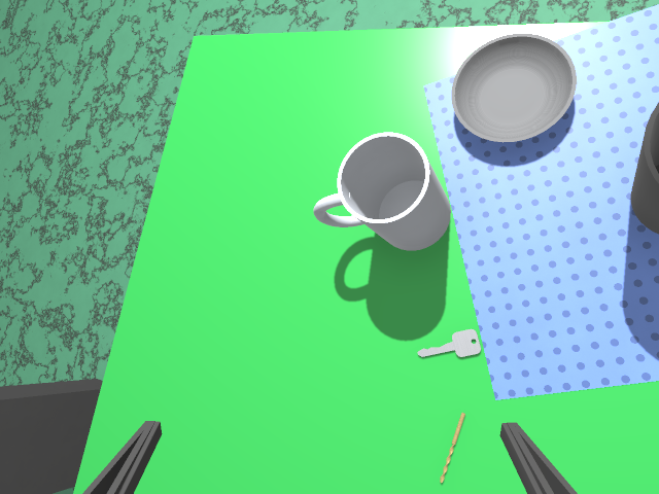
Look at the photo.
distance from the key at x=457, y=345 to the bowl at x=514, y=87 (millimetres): 232
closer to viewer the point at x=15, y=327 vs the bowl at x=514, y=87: bowl at x=514, y=87
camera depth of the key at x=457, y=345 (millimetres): 397
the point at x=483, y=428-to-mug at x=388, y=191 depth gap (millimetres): 63
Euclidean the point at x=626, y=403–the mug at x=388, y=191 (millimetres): 253
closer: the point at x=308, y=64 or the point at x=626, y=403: point at x=626, y=403
